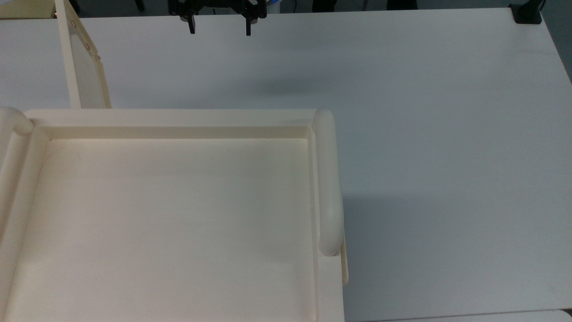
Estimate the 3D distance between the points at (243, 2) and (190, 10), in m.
0.08
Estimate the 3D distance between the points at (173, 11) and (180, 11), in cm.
1.2
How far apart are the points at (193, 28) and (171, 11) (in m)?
0.05
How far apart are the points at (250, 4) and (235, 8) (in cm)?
3.8
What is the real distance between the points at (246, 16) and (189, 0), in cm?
9.3
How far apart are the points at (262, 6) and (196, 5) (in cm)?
10.0
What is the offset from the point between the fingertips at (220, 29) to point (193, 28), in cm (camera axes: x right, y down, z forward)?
-4.2, 0.4, -1.7
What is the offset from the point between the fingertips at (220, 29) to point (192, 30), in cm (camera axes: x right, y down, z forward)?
-4.4, 0.7, -1.6
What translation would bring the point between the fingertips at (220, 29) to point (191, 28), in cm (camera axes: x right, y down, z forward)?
-4.4, 0.5, -1.9
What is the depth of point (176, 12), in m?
0.62
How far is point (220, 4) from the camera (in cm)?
61.1
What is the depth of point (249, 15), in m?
0.63
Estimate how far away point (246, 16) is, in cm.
63.5
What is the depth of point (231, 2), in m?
0.60
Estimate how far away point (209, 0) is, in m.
0.59
